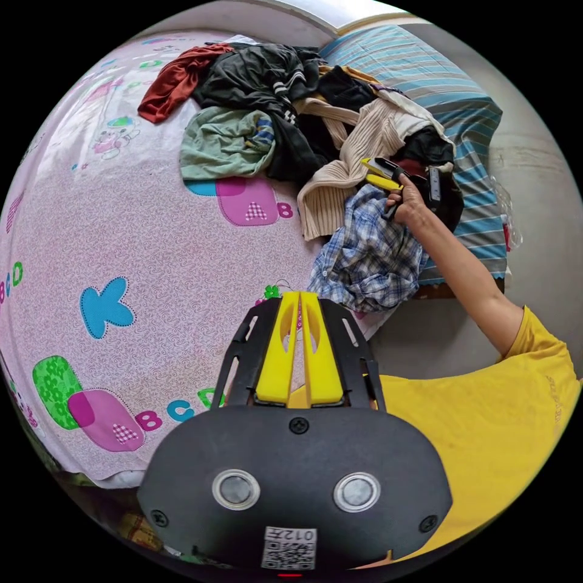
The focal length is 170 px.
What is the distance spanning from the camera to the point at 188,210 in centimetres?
28.3

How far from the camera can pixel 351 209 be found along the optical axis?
1.496 ft

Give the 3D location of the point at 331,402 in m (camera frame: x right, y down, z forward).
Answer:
(0.015, 0.044, 0.063)

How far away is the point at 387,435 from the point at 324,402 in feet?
0.095

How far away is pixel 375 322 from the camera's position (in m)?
0.713

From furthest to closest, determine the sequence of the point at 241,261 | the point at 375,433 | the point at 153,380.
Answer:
1. the point at 241,261
2. the point at 153,380
3. the point at 375,433

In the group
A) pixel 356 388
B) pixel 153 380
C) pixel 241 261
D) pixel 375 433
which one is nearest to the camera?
pixel 375 433

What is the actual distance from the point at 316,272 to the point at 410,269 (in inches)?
14.42

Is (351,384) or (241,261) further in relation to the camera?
(241,261)

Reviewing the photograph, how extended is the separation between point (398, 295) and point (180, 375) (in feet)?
2.225

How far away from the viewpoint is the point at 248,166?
34.4 centimetres

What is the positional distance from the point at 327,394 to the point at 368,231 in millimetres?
489

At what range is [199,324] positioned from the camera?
0.297 metres

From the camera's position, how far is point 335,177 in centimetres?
42.9

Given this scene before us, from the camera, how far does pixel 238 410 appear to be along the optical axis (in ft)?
0.166

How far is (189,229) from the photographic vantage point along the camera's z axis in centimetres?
28.6

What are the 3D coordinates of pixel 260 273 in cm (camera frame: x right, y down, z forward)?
(-7.9, -5.5, 38.7)

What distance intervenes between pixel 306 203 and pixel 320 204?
4.6 cm

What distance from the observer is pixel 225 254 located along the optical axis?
0.334 metres

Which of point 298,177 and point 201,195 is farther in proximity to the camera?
point 298,177

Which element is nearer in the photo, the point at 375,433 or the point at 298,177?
the point at 375,433

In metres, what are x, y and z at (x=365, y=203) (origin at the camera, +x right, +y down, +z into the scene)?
(0.222, -0.292, 0.462)

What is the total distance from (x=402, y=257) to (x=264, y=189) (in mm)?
489
